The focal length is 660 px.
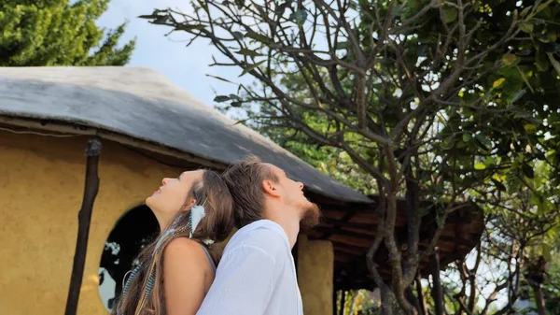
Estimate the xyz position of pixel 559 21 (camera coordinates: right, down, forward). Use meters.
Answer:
(2.24, -1.09, 5.33)

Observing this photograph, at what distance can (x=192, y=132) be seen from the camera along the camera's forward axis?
5980 mm

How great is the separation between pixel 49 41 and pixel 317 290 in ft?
35.8

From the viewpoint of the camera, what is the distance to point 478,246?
914cm

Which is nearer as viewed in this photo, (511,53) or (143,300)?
(143,300)

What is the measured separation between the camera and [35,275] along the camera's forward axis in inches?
218

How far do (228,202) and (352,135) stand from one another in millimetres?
13267

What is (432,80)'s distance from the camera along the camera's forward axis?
20.7ft

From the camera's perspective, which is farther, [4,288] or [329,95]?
[329,95]

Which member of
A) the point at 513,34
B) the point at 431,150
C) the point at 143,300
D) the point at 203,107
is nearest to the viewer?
the point at 143,300

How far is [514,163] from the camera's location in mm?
6141

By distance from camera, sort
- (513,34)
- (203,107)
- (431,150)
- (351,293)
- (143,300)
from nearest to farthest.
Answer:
(143,300)
(513,34)
(431,150)
(203,107)
(351,293)

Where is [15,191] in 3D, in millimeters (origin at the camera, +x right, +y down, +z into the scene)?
(-2259, 287, 5676)

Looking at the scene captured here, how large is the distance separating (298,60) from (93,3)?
12674 millimetres

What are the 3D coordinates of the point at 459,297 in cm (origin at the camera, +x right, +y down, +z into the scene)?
(231, 180, 853)

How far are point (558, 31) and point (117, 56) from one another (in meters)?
14.1

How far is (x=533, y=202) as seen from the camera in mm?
6914

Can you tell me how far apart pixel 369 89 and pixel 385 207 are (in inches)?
64.4

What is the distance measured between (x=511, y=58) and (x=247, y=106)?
36.2ft

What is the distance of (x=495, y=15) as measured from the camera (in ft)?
19.6

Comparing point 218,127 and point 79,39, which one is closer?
point 218,127

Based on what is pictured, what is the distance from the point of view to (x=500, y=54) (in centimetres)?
584

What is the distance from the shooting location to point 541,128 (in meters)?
6.22
